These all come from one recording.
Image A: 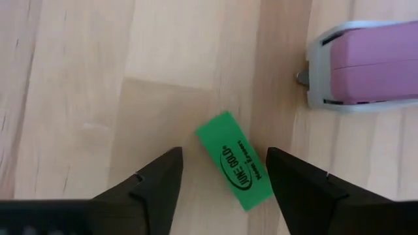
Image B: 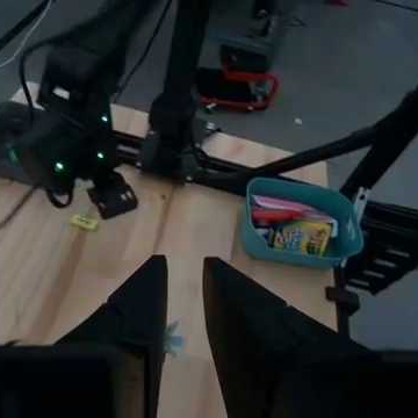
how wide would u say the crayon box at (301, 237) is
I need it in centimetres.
5.8cm

